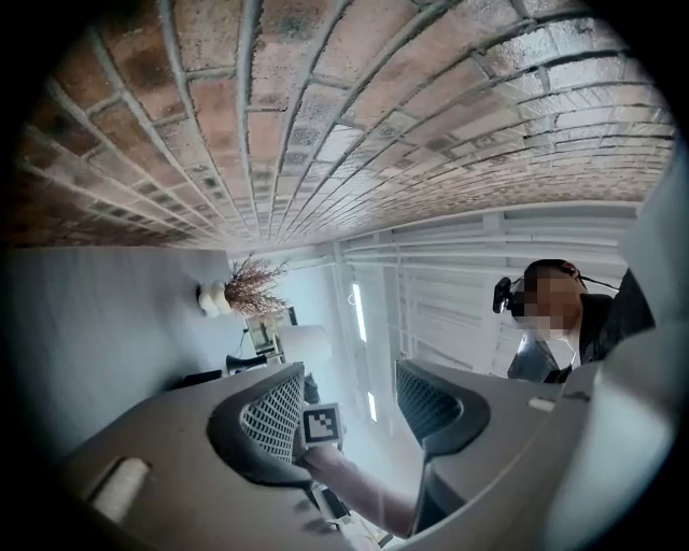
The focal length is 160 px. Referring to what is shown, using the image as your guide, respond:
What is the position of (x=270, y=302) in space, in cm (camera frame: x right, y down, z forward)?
(-22.7, 7.7, 44.9)

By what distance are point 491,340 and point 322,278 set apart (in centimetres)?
332.1

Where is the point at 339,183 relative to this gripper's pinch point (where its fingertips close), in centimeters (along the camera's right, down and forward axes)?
(-3.3, -32.3, 32.1)

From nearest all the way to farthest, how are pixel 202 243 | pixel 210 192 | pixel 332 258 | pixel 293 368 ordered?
1. pixel 293 368
2. pixel 210 192
3. pixel 202 243
4. pixel 332 258

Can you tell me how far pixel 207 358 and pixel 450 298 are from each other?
2341 mm

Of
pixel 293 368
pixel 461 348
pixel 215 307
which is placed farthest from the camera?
pixel 461 348

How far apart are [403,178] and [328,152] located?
0.875 ft

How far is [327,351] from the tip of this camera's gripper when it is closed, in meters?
0.517

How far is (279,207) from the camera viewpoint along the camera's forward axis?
0.554 metres

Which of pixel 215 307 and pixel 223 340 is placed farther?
pixel 223 340

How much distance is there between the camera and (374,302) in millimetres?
3236

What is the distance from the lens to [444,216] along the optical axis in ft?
4.319

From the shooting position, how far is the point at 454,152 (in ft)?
0.886

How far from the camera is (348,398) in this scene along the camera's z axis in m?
3.902

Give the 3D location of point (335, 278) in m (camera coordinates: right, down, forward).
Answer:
(-0.293, 0.029, 3.701)

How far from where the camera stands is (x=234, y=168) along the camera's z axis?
0.791 feet

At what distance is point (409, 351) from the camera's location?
8.139ft

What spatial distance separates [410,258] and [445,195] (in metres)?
1.534

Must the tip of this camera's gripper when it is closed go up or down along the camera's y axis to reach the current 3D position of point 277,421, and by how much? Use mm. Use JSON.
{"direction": "down", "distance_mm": 28}

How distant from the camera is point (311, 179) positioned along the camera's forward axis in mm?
374

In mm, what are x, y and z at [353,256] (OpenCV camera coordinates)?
(110, -410, 3257)

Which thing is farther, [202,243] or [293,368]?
[202,243]

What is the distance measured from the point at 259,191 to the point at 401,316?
8.500 feet

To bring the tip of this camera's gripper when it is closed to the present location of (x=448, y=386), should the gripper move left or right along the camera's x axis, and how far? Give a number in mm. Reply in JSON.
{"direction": "right", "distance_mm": 42}

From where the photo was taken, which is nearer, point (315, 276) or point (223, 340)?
point (223, 340)

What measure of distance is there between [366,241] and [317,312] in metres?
2.027

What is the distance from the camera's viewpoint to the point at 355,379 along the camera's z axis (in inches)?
151.85
